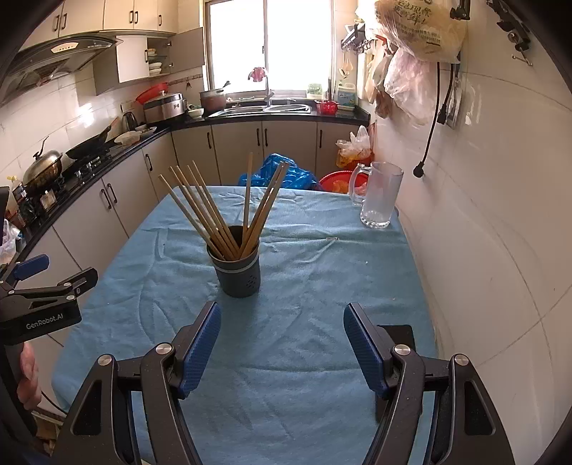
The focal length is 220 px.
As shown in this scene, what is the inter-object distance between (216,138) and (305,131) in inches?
25.07

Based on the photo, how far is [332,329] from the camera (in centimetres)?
33.2

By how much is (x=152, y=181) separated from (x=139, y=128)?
0.544m

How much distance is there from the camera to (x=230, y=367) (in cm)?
28.5

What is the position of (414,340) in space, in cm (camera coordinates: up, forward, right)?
(-15.9, 30.0, 22.6)

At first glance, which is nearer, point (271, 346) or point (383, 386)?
point (383, 386)

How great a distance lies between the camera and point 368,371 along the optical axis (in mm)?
79

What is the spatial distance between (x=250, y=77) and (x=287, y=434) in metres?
1.935

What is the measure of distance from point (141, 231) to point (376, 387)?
62.0 centimetres

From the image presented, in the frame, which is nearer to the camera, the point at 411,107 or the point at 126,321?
the point at 126,321

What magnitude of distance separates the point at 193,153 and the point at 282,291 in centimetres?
154.2

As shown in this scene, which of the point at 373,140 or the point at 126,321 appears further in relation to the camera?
the point at 373,140

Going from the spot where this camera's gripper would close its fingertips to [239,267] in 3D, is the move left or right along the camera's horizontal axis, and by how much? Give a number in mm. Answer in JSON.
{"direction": "left", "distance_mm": 64}

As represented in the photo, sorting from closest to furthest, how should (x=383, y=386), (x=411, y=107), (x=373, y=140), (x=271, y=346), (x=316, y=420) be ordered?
(x=383, y=386), (x=316, y=420), (x=271, y=346), (x=411, y=107), (x=373, y=140)

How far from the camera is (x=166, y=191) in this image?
4.893 feet

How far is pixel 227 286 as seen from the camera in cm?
35.6

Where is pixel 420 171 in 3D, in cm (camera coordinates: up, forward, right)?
(24.3, 57.4, 44.6)

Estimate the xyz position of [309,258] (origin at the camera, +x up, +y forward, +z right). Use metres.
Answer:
(-0.023, 0.443, 0.054)

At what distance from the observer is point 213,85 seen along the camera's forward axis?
1606 mm

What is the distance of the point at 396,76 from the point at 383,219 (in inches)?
17.74

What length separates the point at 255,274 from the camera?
35.9 cm

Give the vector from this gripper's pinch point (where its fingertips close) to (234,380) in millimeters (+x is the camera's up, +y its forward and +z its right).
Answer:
(-156, 142, -70)

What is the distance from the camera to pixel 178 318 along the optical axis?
34.1cm

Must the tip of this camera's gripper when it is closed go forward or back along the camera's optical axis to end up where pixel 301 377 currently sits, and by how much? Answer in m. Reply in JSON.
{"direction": "forward", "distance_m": 0.146}

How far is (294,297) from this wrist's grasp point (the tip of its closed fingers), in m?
0.256

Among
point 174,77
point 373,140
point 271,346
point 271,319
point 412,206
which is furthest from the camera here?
point 174,77

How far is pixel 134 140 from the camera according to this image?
110.7 centimetres
